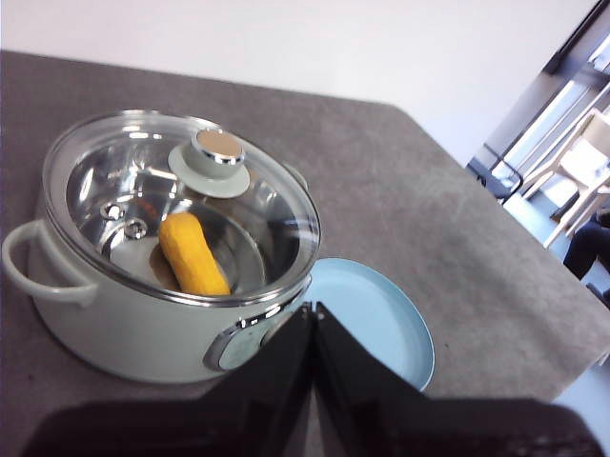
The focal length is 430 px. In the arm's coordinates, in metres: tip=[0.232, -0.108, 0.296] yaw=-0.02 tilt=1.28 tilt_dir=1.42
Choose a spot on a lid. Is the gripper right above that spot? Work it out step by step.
Lid: pixel (126, 168)
Spot straight below the gripper: below the image
Gap right in the image ≈ -0.122 m
Gap up in the image ≈ 0.282 m
Image right, in the arm's axes = (cos(yaw), sin(yaw)) = (cos(-0.02), sin(-0.02)) = (1.000, -0.020)
Image up, in the arm's axes = (-sin(yaw), cos(yaw)) = (0.020, 1.000)
Move = gap right × image right + gap up × image up = -0.122 × (1.000, -0.020) + 0.282 × (0.020, 1.000) = (-0.116, 0.284) m
Target = tip + move = (0.232, -0.108) + (-0.116, 0.284) = (0.116, 0.176) m
Length of the move = √((-0.116)² + 0.284²) = 0.307 m
Lined up (within 0.02 m)? 0.307 ≥ 0.02, so no
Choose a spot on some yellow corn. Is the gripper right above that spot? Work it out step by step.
Yellow corn: pixel (185, 248)
Spot straight below the gripper: below the image
Gap right in the image ≈ -0.044 m
Gap up in the image ≈ 0.213 m
Image right, in the arm's axes = (cos(yaw), sin(yaw)) = (cos(-0.02), sin(-0.02)) = (1.000, -0.020)
Image up, in the arm's axes = (-sin(yaw), cos(yaw)) = (0.020, 1.000)
Move = gap right × image right + gap up × image up = -0.044 × (1.000, -0.020) + 0.213 × (0.020, 1.000) = (-0.040, 0.214) m
Target = tip + move = (0.232, -0.108) + (-0.040, 0.214) = (0.192, 0.106) m
Length of the move = √((-0.040)² + 0.214²) = 0.218 m
Lined up (within 0.02 m)? 0.218 ≥ 0.02, so no
